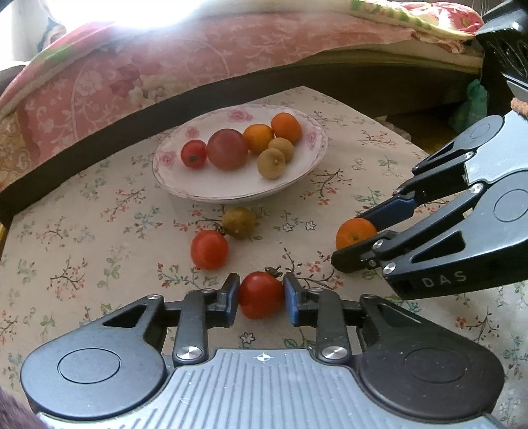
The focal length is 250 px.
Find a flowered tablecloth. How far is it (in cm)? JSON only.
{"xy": [99, 231], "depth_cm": 21.9}
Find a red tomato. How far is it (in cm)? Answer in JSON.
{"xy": [260, 295], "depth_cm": 14.1}
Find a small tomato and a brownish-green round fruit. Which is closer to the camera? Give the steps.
Small tomato: at (193, 153), depth ≈ 24.2 cm
Brownish-green round fruit: at (239, 222), depth ≈ 18.8 cm
Comparison: 18.8 < 24.2
Closer to the camera: brownish-green round fruit
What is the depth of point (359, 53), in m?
0.402
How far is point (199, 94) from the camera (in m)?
0.327
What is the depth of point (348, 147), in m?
0.274
